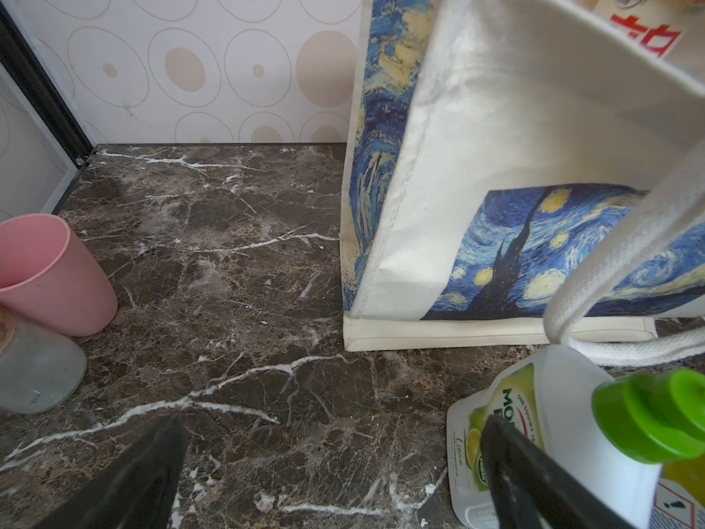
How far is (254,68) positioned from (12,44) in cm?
31.2

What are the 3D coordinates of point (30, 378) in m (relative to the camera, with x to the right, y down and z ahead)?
(-0.263, 0.087, 0.224)

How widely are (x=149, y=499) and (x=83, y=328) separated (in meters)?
0.293

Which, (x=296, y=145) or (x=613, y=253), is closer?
(x=613, y=253)

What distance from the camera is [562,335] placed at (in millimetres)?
179

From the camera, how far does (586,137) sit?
135 mm

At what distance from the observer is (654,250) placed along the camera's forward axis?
0.411 feet

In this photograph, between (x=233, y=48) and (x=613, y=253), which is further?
(x=233, y=48)

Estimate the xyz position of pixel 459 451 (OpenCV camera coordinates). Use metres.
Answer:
(0.086, 0.143, 0.248)

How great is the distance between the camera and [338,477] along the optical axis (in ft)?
0.828

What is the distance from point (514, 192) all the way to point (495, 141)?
0.050 meters

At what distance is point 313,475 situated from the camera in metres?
0.251

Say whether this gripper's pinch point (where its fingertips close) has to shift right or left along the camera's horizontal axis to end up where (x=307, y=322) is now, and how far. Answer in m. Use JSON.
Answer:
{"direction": "left", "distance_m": 0.045}

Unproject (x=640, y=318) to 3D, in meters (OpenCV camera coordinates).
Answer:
(0.326, 0.058, 0.361)

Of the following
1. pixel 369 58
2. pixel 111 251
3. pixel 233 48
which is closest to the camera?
pixel 369 58

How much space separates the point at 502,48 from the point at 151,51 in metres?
0.525

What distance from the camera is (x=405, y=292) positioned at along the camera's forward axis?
0.745ft

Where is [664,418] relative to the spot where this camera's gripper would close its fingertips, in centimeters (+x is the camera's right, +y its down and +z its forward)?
(12.1, 0.3, 2.3)

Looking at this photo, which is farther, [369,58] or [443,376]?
[443,376]

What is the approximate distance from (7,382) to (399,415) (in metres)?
0.324

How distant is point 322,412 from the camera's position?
279mm

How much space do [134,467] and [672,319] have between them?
53.8cm

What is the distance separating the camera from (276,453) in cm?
25.6

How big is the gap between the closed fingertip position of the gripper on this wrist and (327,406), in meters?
0.203

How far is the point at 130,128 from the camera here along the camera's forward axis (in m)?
0.490

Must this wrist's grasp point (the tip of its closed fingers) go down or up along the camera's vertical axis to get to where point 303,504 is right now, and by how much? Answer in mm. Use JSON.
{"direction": "down", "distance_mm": 133}

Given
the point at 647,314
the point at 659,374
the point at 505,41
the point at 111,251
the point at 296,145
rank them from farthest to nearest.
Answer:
the point at 296,145 > the point at 111,251 > the point at 647,314 > the point at 659,374 > the point at 505,41
